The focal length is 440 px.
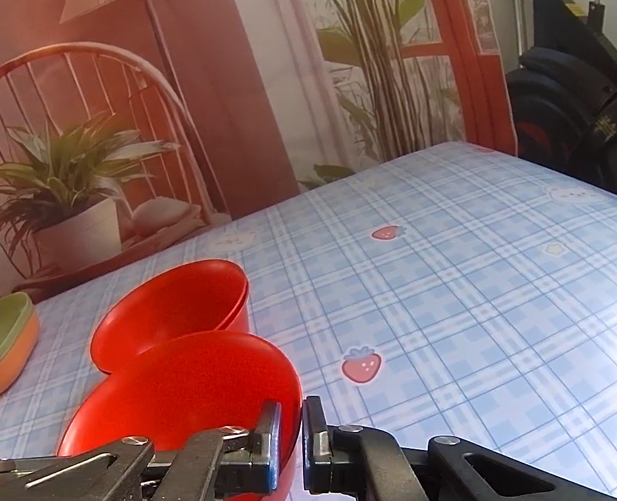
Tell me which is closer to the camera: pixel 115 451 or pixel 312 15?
pixel 115 451

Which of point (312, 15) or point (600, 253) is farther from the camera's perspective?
point (312, 15)

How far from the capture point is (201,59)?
0.565 m

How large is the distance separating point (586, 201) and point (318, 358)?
0.955 ft

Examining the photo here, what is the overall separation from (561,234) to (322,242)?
21.5cm

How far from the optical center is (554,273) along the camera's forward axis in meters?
0.286

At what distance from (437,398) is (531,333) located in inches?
2.99

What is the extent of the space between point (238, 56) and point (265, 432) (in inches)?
22.82

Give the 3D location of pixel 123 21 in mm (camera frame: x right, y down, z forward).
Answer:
(-242, -318, 511)

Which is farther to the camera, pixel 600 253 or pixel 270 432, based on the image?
pixel 600 253

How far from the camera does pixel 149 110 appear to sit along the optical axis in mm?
577

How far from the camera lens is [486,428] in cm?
20.0

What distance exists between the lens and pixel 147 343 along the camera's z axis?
12.48 inches

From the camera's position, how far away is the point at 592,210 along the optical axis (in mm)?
341

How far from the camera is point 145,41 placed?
532mm

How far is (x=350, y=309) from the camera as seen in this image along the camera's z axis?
0.316 metres

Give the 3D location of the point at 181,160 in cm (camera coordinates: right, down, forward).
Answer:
(-18.2, -13.4, 62.2)

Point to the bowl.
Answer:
(186, 400)
